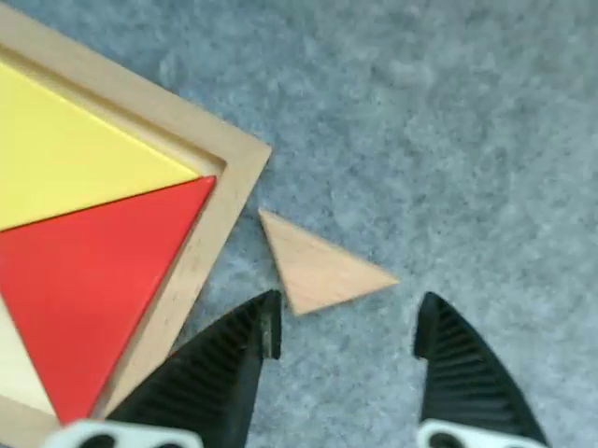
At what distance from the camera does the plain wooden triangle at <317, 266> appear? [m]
About 0.125 metres.

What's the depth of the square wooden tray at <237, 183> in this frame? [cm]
12.0 centimetres, roughly.

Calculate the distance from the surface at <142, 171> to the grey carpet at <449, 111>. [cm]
Close to 9.0 centimetres.

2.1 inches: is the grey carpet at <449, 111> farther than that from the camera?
Yes

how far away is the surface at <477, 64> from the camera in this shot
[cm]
12.2 centimetres, roughly.

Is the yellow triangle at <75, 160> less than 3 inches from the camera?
No

